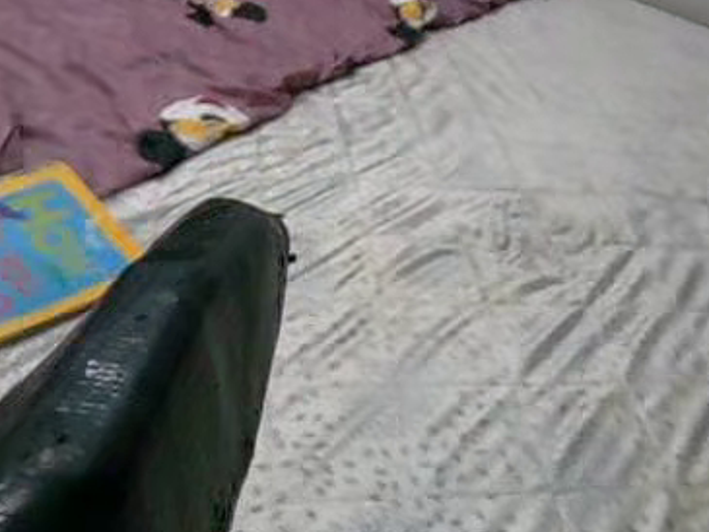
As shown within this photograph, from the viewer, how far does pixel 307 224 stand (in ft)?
2.534

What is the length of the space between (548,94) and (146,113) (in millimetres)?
528

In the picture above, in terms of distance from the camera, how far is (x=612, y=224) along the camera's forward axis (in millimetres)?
827

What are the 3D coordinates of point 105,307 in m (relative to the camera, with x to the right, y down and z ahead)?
(-0.021, 0.003, 0.074)

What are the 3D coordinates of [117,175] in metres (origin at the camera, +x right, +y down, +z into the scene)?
(-0.223, -0.088, 0.790)

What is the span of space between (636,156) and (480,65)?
0.278 metres

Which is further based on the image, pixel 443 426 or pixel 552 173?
pixel 552 173

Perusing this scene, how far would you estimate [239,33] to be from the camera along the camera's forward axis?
105.1cm

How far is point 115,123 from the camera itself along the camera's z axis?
0.840 m

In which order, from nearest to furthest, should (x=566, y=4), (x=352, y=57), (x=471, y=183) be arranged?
(x=471, y=183)
(x=352, y=57)
(x=566, y=4)

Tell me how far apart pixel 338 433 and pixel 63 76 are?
0.553 metres

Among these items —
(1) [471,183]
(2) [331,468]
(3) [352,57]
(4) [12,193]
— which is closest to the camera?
(2) [331,468]

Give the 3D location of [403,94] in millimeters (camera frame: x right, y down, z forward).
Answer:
(63, -221, 1006)

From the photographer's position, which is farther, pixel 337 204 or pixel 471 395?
pixel 337 204

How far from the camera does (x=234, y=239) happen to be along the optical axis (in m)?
0.087

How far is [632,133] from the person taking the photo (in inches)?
39.10

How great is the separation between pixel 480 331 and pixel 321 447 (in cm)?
18.0

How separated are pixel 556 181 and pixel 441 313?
280mm

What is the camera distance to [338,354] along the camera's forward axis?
2.111 feet

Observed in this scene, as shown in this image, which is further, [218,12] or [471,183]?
[218,12]

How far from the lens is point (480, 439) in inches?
23.28

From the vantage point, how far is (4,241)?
2.262 ft
